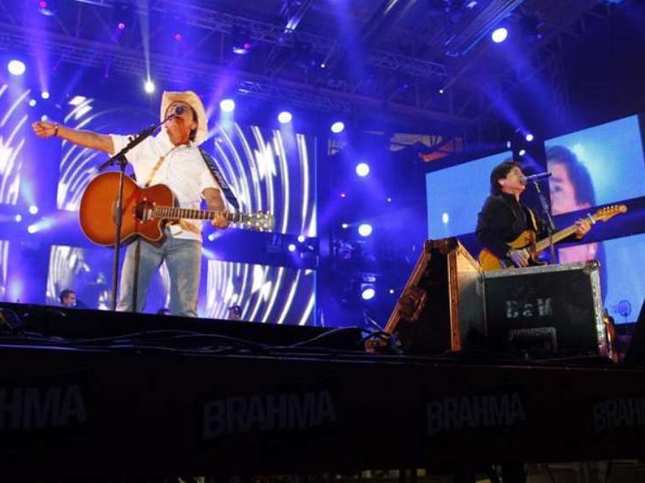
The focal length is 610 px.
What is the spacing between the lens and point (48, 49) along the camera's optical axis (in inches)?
372

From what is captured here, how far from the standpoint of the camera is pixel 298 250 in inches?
446

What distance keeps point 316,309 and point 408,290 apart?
8470 mm

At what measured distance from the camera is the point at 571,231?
5818 millimetres

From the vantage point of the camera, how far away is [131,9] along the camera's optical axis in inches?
353

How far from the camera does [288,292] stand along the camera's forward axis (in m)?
11.2

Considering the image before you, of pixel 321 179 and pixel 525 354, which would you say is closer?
pixel 525 354

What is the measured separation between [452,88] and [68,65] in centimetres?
705

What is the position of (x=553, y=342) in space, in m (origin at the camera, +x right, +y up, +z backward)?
(1.07, -0.47, -2.84)

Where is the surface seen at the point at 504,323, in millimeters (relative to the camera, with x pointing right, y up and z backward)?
(887, -400, -2979)

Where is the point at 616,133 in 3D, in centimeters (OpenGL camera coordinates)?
(442, 163, -922)

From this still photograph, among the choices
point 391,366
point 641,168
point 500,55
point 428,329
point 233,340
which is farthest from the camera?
point 500,55

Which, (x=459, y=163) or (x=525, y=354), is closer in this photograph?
(x=525, y=354)

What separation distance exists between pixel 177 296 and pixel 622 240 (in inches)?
275

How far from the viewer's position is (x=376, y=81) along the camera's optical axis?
37.8ft

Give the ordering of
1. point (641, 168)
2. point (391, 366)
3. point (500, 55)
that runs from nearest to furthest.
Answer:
point (391, 366), point (641, 168), point (500, 55)

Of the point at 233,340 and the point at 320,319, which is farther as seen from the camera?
the point at 320,319

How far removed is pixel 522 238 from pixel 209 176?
8.92 ft

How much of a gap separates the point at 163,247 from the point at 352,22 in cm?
691

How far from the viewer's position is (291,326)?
178 centimetres

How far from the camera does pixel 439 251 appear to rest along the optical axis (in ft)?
9.64

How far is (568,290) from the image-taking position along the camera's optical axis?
2.88 m

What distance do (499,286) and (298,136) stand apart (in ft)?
29.8
